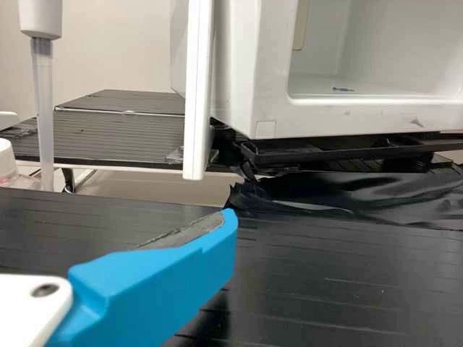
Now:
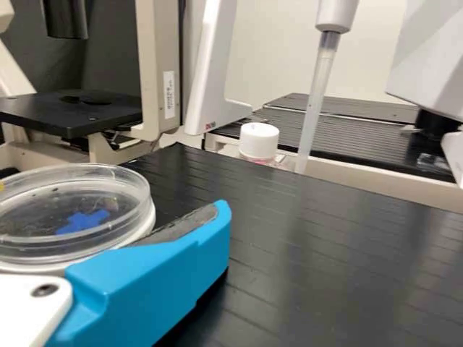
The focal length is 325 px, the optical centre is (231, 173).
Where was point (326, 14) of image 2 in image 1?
[27, 21]
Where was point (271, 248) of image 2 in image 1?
out of view
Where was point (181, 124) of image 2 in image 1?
out of view
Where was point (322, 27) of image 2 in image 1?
[27, 33]
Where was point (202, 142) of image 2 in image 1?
out of view
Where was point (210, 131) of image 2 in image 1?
out of view
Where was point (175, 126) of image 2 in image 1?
out of view
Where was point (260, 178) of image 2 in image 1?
out of view
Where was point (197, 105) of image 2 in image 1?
out of view
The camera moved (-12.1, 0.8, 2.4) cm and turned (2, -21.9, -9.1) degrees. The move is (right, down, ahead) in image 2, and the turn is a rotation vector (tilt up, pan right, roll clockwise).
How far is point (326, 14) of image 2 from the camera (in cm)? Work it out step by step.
Match in image 1: (27, 21)
Lens distortion: small
Corrected for the turn = (27, 21) rotated by (-2, 21.9, 9.1) degrees = (194, 36)
Parallax in x = 194 - 326 = -132 px
Pixels from centre = 194 - 231 = -37 px
Depth = (focal length * move right - pixels from centre * move ahead) / parallax = (325 * (-12.1) - (-37) * 2.4) / (-132) = (-3932.5 - (-88.8)) / (-132) = -3843.7 / (-132) = 29.1 cm
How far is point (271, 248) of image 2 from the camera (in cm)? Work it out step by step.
Match in image 1: out of view, so can't triangulate
Depth ~ 19.8 cm
